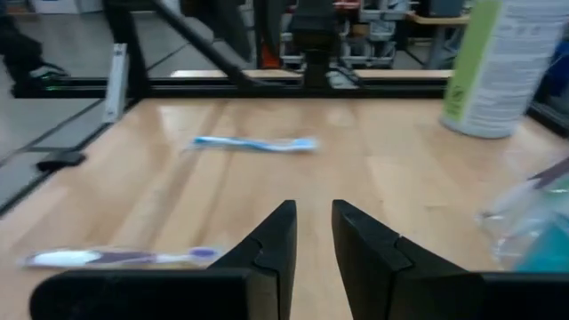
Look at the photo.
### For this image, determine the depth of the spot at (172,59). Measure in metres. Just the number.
3.699

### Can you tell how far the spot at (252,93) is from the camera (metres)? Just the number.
0.577

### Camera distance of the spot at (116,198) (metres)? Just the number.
0.337

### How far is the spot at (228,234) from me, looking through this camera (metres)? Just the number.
0.291

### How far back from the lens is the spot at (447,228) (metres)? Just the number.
0.291

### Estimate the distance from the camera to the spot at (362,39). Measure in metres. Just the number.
2.034

